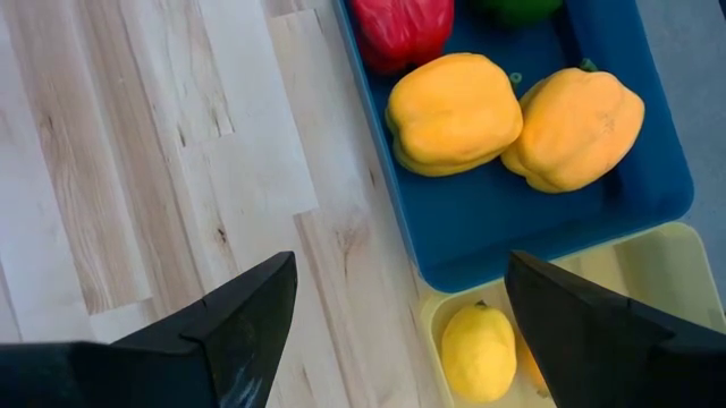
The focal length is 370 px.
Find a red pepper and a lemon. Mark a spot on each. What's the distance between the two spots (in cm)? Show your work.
Red pepper: at (399, 28), depth: about 22.4 cm
Lemon: at (477, 354), depth: about 23.6 cm
Offset across the image: about 21.0 cm
Depth offset = 23.6 - 22.4 = 1.2 cm
Distance = sqrt(offset across the image^2 + depth offset^2) = sqrt(21.0^2 + 1.2^2) = 21.0 cm
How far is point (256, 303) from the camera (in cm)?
7.7
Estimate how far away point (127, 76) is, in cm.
26.4
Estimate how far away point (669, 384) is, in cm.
5.5
